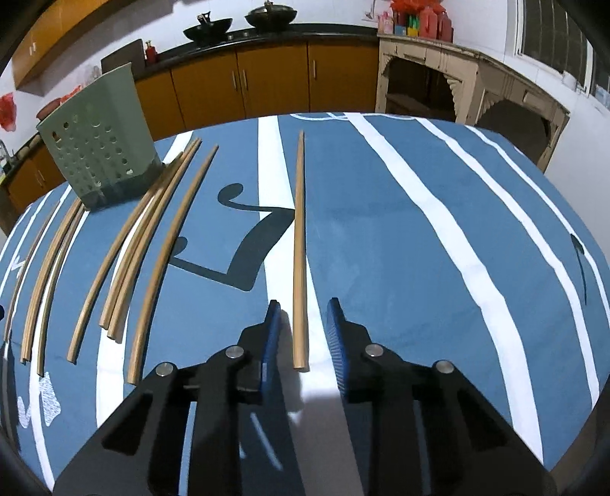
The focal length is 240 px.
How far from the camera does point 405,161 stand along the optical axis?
0.773ft

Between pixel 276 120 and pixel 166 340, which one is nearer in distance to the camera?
pixel 166 340

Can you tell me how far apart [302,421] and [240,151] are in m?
0.266

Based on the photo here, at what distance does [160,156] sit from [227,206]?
0.607ft

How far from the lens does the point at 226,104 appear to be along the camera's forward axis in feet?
3.690

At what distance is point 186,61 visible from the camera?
33.42 inches

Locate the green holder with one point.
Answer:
(101, 145)

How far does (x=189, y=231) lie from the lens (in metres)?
0.175

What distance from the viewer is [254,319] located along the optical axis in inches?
5.10

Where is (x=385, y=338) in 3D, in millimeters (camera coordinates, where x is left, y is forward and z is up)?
(-45, 119, -51)

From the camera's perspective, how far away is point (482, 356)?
0.103 meters

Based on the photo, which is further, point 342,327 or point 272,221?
point 272,221

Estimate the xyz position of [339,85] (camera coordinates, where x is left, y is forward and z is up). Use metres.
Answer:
(-0.206, 1.132, 0.948)

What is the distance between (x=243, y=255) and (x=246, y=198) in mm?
63

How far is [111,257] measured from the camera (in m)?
0.157

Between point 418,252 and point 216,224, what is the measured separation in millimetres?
155

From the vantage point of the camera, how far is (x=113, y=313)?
12.7 cm

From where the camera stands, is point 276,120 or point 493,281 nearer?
point 493,281
